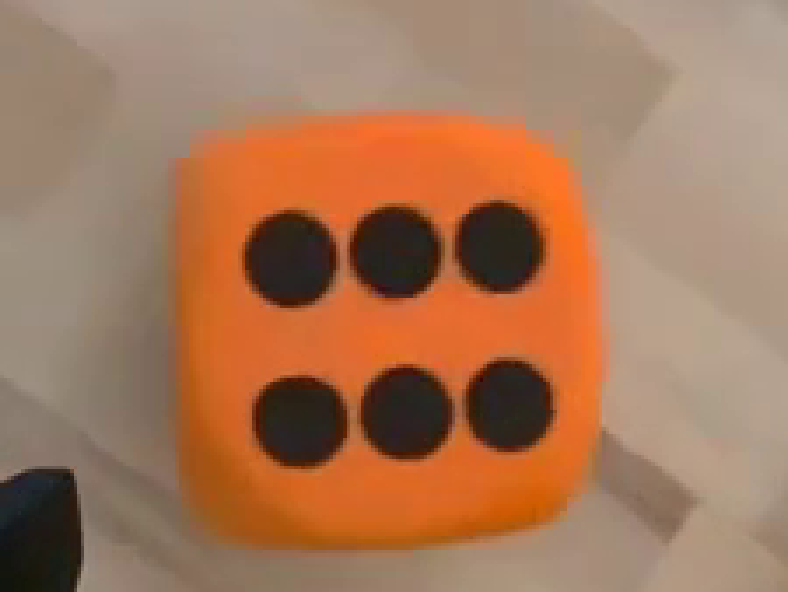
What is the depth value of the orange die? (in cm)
20.3 centimeters
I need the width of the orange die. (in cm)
7.6 centimeters
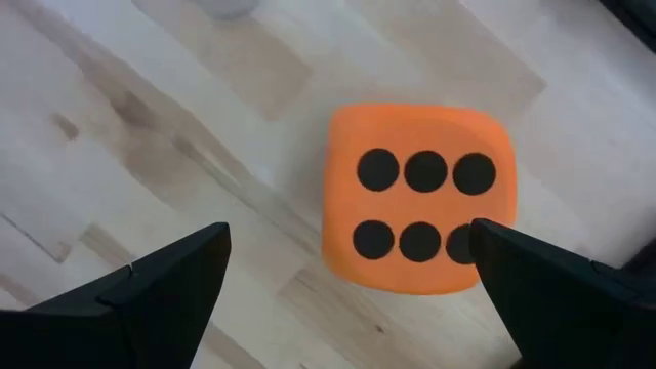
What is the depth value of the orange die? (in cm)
13.1 centimeters
